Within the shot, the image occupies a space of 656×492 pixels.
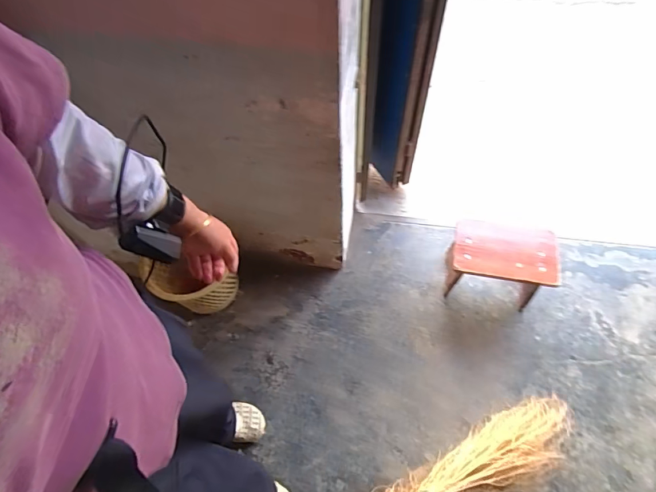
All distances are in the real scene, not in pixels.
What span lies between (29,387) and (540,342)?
1301 millimetres

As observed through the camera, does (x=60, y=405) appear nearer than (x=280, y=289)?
Yes

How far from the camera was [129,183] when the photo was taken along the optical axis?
0.456m

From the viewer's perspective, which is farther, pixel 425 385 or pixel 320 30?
pixel 425 385

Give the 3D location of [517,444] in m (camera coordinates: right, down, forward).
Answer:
(0.398, 0.418, 0.873)

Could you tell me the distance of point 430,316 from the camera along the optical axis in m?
1.289

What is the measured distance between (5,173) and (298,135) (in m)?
0.671

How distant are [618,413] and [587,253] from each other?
19.42 inches

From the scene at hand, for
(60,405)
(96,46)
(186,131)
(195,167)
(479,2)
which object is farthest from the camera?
(479,2)

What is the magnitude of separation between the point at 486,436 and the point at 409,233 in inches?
27.24

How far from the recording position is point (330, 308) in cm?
131.5

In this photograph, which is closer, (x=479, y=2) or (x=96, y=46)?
(x=96, y=46)

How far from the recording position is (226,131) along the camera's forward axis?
0.875 meters

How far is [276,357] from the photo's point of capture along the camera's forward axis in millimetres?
1253

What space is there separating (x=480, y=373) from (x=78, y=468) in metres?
1.130

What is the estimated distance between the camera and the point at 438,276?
1.336 metres

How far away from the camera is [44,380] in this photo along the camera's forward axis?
219 millimetres

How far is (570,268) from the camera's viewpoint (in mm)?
1346

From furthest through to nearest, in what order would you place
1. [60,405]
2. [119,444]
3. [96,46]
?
[96,46]
[119,444]
[60,405]

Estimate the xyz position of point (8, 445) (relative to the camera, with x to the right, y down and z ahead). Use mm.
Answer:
(-155, 97, 202)

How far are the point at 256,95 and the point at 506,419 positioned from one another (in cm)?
88.3

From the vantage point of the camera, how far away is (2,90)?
259 millimetres

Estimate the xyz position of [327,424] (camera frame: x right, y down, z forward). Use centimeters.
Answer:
(-0.2, 49.7, 115.3)
